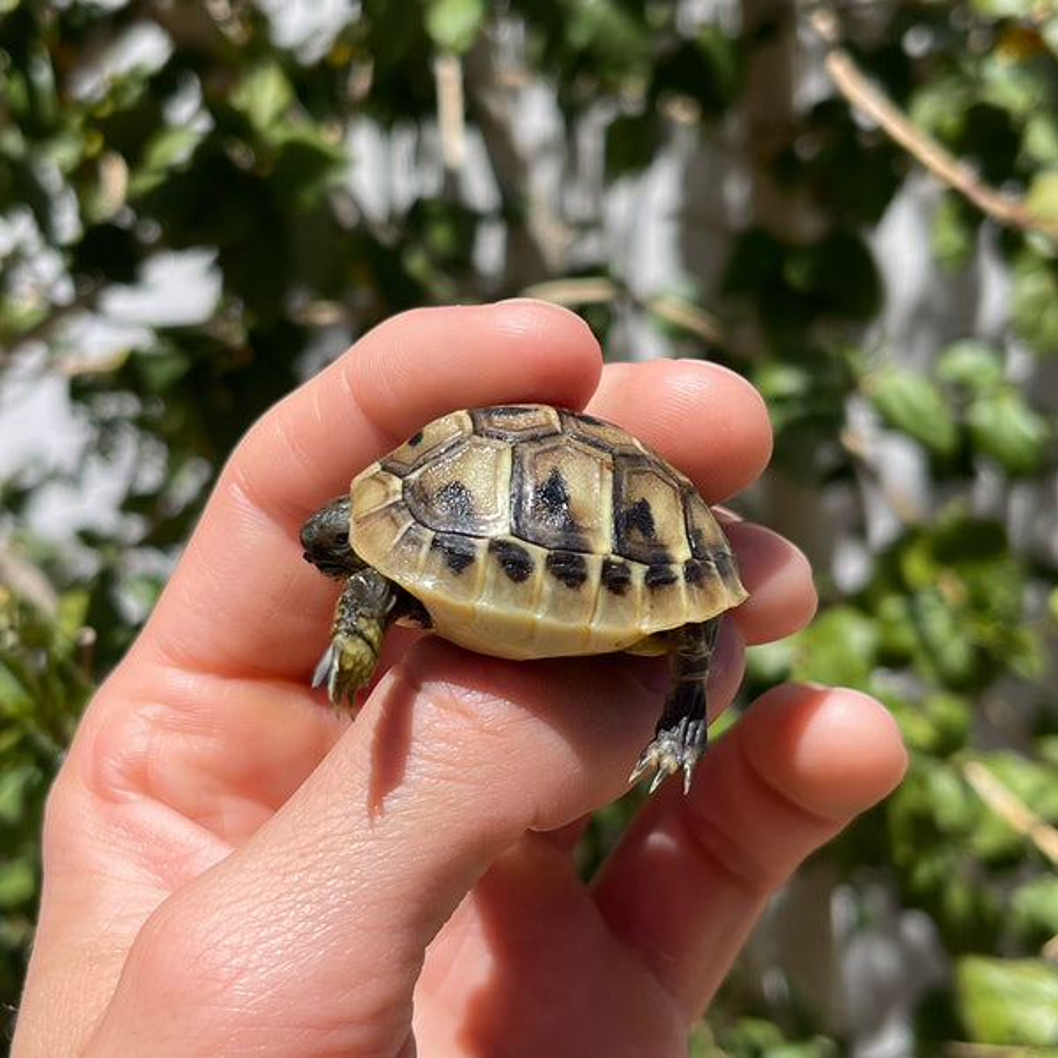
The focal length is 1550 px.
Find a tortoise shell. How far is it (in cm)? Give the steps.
Pixel: (543, 535)
Edge pixels: (350, 496), (737, 573)
Apparent size = sqrt((737 - 350)^2 + (573 - 496)^2) = 395 px
Actual size ≈ 4.1 cm
Depth = focal length * actual size / apparent size = 1550 * 4.1 / 395 = 16.1 cm
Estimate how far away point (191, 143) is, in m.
0.198
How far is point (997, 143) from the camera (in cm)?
20.3
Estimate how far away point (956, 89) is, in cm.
20.9
